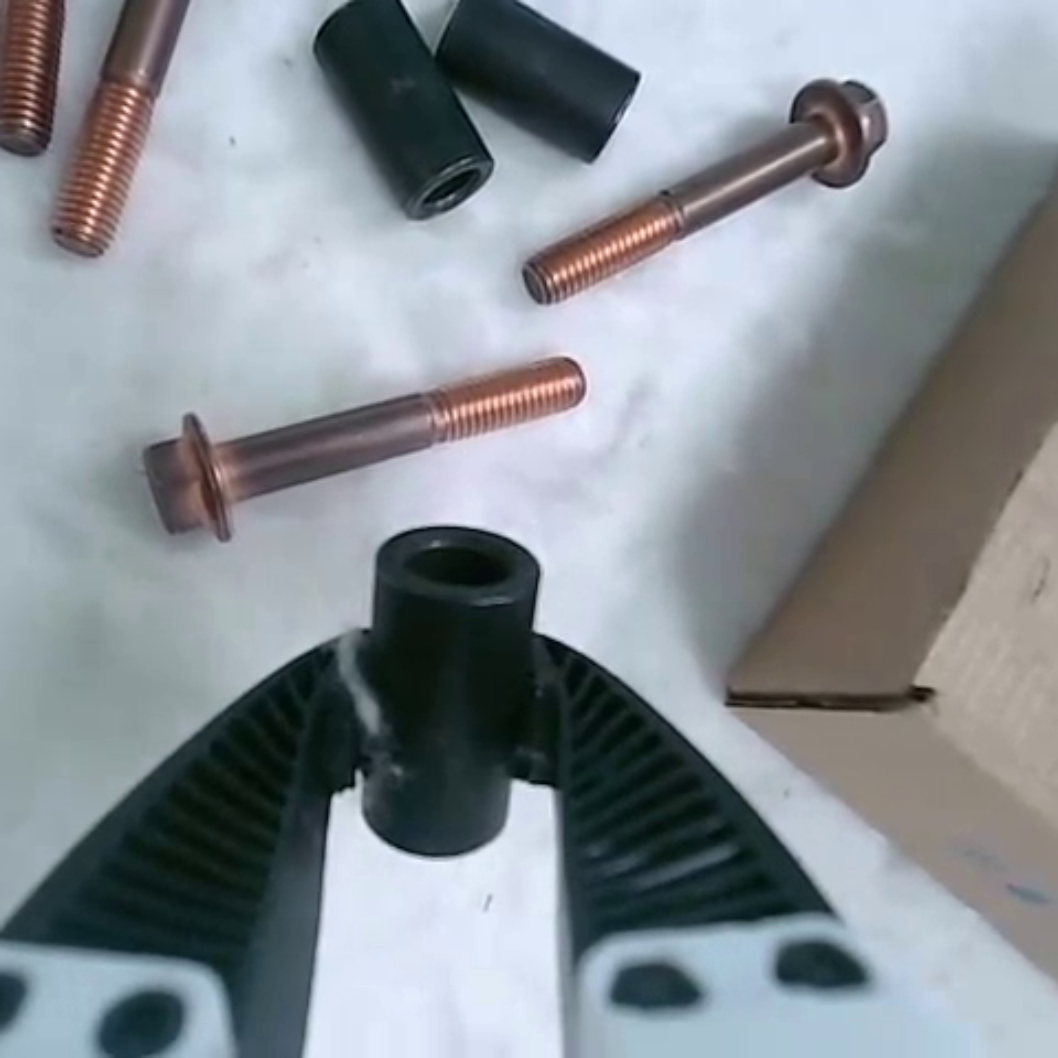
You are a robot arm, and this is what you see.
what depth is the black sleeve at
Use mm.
109mm.

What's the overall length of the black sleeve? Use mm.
About 41mm.

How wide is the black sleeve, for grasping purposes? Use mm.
23mm or so.

